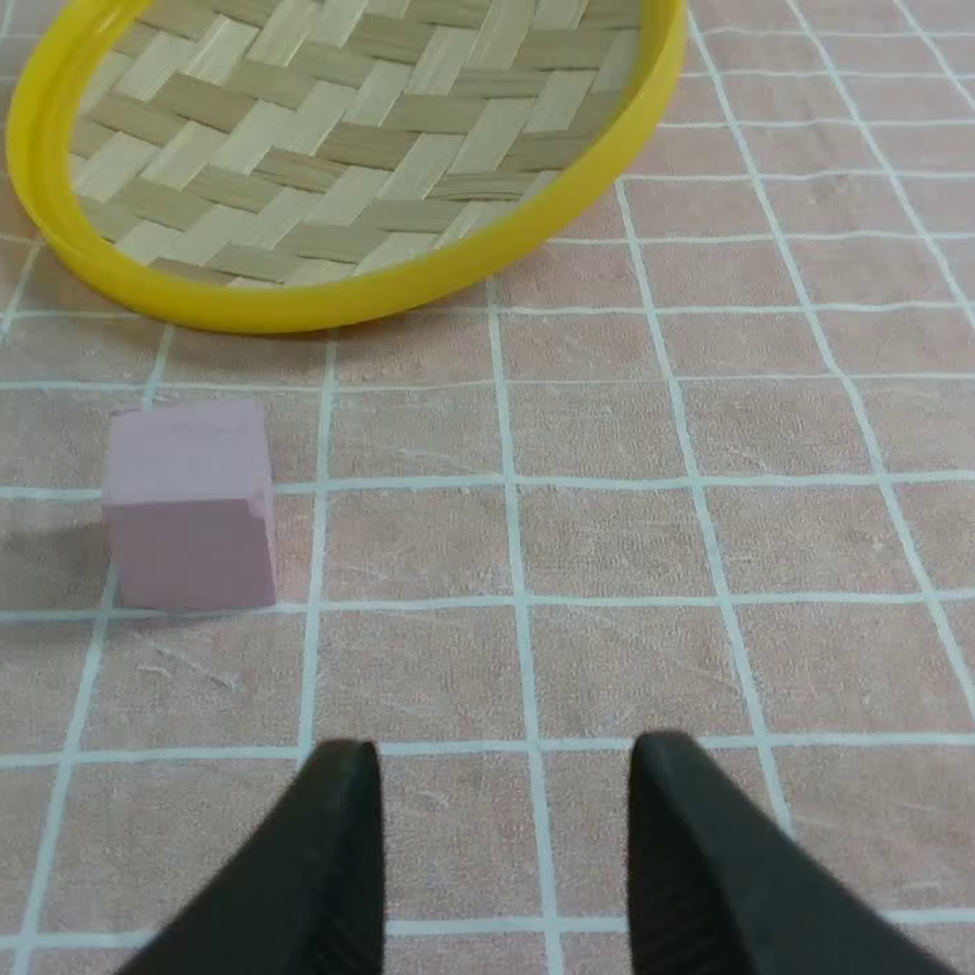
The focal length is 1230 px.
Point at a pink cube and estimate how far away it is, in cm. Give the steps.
Location: (188, 492)
Edge pixels: (185, 405), (191, 610)
Span in pixels = sqrt((191 - 185)^2 + (610 - 405)^2) = 205 px
Physical span: about 4.7 cm
Depth = focal length * physical span / span in pixels = 1230 * 4.7 / 205 = 28.2 cm
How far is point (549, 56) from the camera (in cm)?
39.5
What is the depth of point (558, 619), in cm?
28.4
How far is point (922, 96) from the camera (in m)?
0.474
